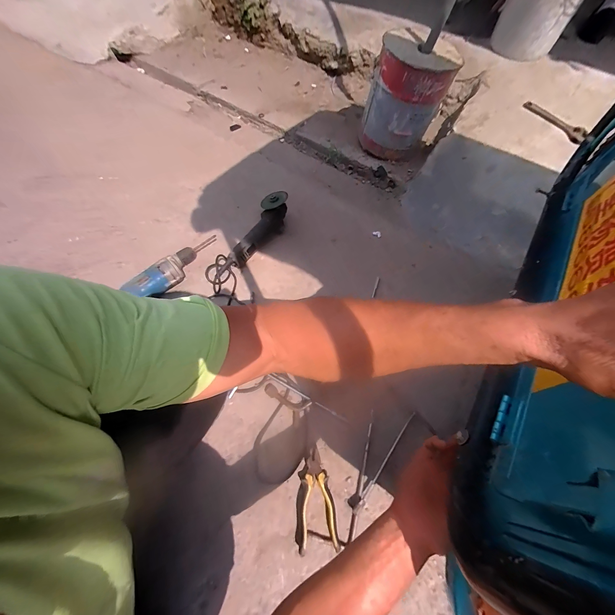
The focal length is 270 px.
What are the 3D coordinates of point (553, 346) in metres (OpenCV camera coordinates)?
(0.159, 0.025, 0.176)

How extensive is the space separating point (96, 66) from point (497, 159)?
2.19m

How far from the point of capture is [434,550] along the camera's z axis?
0.32 m

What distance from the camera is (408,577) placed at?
0.31 m

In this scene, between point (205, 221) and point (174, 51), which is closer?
point (205, 221)

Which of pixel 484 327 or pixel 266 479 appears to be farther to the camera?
pixel 266 479

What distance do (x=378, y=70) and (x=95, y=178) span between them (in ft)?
3.88

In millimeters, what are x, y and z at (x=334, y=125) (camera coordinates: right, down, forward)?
(133, -910, 1364)

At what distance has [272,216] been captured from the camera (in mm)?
912

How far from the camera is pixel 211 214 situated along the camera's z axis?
1.02 meters

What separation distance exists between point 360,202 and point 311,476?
0.95m

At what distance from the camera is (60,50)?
5.301 feet

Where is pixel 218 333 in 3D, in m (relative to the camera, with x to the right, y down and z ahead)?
(-0.077, 0.022, 0.235)

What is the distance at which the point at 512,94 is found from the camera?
1.20m

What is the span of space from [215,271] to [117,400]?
0.71m

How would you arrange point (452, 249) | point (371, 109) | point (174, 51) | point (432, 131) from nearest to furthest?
point (452, 249) → point (371, 109) → point (432, 131) → point (174, 51)

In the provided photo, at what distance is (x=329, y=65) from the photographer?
152.4cm

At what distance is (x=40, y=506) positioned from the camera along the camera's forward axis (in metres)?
0.18

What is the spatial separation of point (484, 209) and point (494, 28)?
1.02 meters

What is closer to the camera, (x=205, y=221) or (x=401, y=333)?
(x=401, y=333)

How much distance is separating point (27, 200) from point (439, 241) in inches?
60.74

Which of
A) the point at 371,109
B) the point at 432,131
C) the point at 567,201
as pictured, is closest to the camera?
the point at 567,201

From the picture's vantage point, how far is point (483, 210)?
3.159 feet
